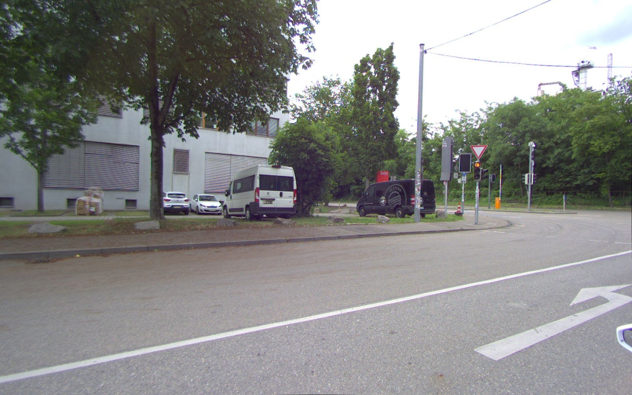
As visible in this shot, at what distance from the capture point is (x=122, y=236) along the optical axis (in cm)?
938

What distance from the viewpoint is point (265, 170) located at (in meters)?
14.3

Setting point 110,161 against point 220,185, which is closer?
point 110,161

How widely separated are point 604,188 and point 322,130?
31555 millimetres

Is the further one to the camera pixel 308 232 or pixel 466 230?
pixel 466 230

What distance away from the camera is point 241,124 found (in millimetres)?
14129

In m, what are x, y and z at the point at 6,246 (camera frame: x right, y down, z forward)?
(-7.20, 1.03, 7.47)

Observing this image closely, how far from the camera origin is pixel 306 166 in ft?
57.3

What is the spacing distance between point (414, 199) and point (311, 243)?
9084 millimetres

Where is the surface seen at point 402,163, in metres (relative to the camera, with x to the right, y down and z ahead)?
(17.07, -7.09, 66.10)

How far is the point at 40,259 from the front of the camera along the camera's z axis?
7.08m

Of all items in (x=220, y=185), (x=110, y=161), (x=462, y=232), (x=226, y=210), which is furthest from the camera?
(x=220, y=185)

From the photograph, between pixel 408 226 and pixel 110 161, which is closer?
pixel 408 226

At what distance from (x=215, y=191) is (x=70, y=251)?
2151cm

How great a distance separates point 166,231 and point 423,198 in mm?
14087

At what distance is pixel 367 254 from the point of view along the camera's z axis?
820 cm

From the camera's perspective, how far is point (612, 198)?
3227 centimetres

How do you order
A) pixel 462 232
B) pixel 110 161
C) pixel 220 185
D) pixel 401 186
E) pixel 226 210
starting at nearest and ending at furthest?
pixel 462 232
pixel 226 210
pixel 401 186
pixel 110 161
pixel 220 185

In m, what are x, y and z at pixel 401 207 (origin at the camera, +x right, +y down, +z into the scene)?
(4.94, 0.41, 19.38)

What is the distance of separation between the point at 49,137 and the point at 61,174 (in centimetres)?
499

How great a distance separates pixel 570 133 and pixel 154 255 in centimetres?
4446

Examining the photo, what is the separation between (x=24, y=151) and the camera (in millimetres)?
22007

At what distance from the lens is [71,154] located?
76.8ft
